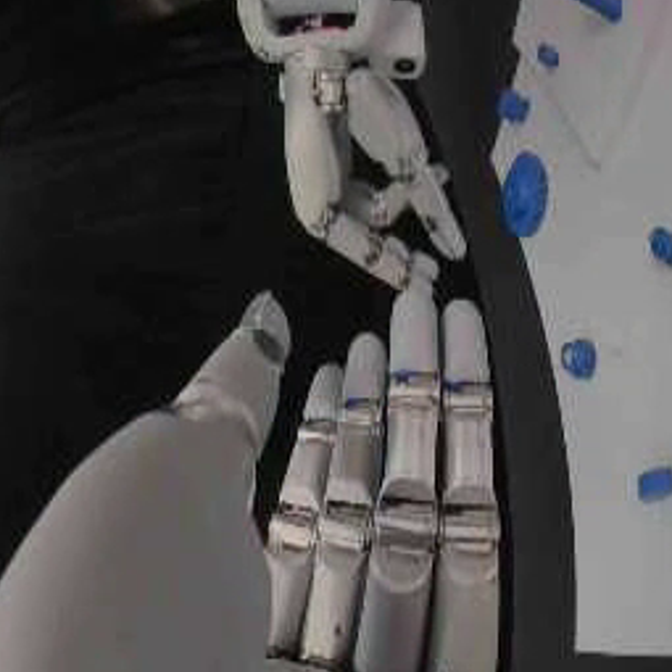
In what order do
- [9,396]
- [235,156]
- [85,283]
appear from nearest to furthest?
[9,396] → [85,283] → [235,156]

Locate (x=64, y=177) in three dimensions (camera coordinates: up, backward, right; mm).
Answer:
(500, -965, -873)

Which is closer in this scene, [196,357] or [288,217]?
[196,357]

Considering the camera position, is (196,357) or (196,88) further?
(196,88)

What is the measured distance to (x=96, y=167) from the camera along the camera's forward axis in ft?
3.25

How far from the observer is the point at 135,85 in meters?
1.25

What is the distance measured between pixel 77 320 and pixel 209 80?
94.4 cm

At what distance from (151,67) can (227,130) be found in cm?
55.5

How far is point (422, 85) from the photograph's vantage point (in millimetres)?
659

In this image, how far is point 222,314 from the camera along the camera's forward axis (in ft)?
2.47

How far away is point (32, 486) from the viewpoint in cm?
51.2

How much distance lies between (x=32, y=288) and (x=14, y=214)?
0.37 metres

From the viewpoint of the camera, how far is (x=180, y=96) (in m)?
1.19

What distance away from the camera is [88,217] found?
87.5 cm

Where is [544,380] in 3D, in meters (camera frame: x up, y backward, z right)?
(-0.023, -0.313, 0.195)

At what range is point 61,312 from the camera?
2.342ft

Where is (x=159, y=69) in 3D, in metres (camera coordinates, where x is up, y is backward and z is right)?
(0.924, -1.245, -0.638)

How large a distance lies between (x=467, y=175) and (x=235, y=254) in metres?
0.54

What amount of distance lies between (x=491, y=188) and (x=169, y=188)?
85.1 centimetres

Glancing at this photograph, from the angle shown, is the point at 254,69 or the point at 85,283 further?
the point at 254,69

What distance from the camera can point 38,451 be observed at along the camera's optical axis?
0.55 meters

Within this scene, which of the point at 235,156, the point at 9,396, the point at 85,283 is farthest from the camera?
the point at 235,156

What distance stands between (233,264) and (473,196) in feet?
1.78
